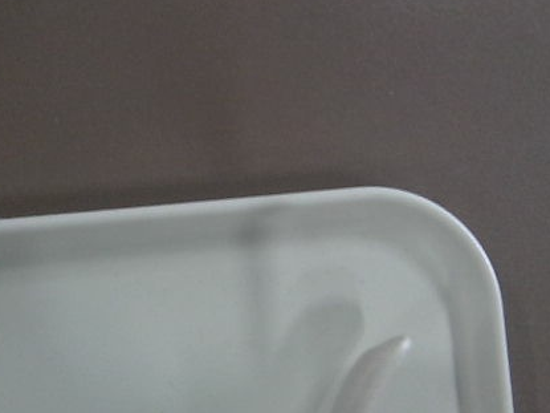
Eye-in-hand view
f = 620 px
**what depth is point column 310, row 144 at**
Around 6.6 in.

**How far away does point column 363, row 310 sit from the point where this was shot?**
Close to 6.4 in.

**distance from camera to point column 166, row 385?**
Looks like 6.1 in.

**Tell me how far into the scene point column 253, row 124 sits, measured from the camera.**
The camera is 6.6 in from point column 253, row 124.

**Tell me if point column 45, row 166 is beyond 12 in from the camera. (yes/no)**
no

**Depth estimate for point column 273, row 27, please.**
Looks like 6.7 in.

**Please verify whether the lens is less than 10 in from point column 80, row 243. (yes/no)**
yes

